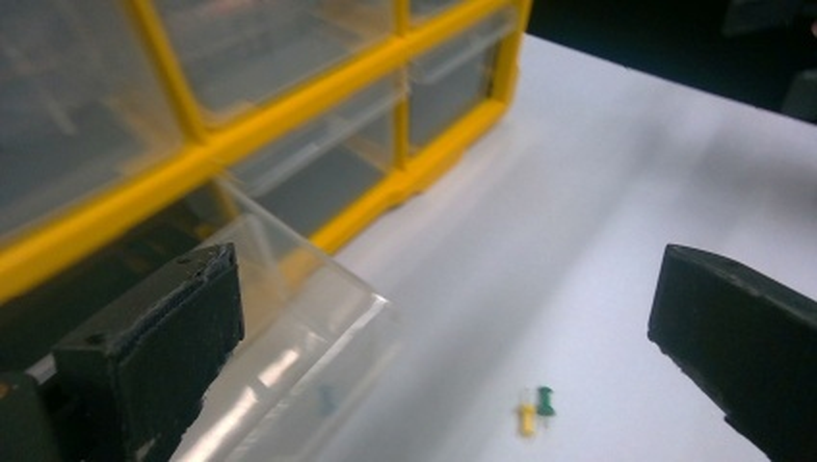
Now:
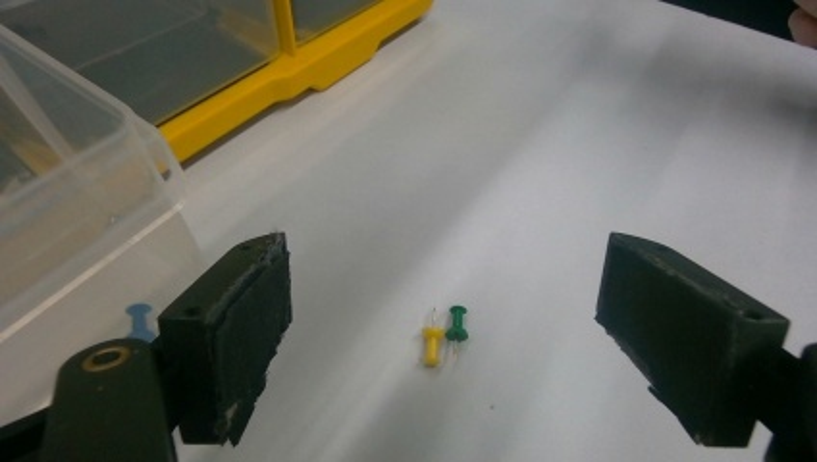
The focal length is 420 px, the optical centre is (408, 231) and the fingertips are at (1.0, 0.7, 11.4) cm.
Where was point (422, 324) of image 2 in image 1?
[516, 400]
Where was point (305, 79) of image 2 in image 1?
[412, 188]
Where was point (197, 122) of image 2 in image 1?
[335, 234]
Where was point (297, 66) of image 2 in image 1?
[407, 179]
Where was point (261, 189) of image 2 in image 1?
[382, 283]
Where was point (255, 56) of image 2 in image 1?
[376, 173]
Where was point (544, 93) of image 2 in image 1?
[608, 188]
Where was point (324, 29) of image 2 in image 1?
[427, 144]
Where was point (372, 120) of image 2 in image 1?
[465, 219]
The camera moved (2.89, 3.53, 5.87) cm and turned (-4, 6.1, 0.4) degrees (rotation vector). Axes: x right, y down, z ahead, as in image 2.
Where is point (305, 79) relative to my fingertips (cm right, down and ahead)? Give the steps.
Same point in image 1: (412, 188)
Lens distortion: small
With the camera's turn undone = (412, 188) rotated by (4, -6.1, -0.4) degrees = (367, 158)
Disparity in y = 158 − 79 = 79 px
Pixels from centre = 158 − 231 = -73 px
Depth = (focal length × move down − pixels from centre × move ahead) ÷ disparity = (420 × 3.53 − (-73) × 5.87) ÷ 79 = (1482.6 − (-428.51)) ÷ 79 = 1911.11 ÷ 79 = 24.2 cm
Right of the camera = (x − centre x) × depth ÷ focal length = (305 − 408) × 24.2 ÷ 420 = -5.9 cm
Down from the camera = (y − centre y) × depth ÷ focal length = (79 − 231) × 24.2 ÷ 420 = -8.8 cm
Offset = (right, down, depth) − fingertips = (-5.9, -8.8, 24.2) − (1.0, 0.7, 11.4) = (-6.9, -9.5, 12.8) cm
Between the fingers? no
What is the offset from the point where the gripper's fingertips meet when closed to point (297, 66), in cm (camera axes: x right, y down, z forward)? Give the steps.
Same point in image 1: (407, 179)
Lens distortion: small
With the camera's turn undone = (407, 179) rotated by (4, -6.1, -0.4) degrees = (361, 149)
Disparity in y = 149 − 66 = 83 px
Pixels from centre = 149 − 231 = -82 px
Depth = (focal length × move down − pixels from centre × move ahead) ÷ disparity = (420 × 3.53 − (-82) × 5.87) ÷ 83 = (1482.6 − (-481.34)) ÷ 83 = 1963.94 ÷ 83 = 23.7 cm
Right of the camera = (x − centre x) × depth ÷ focal length = (297 − 408) × 23.7 ÷ 420 = -6.3 cm
Down from the camera = (y − centre y) × depth ÷ focal length = (66 − 231) × 23.7 ÷ 420 = -9.3 cm
Offset = (right, down, depth) − fingertips = (-6.3, -9.3, 23.7) − (1.0, 0.7, 11.4) = (-7.3, -10.0, 12.3) cm
Between the fingers? no
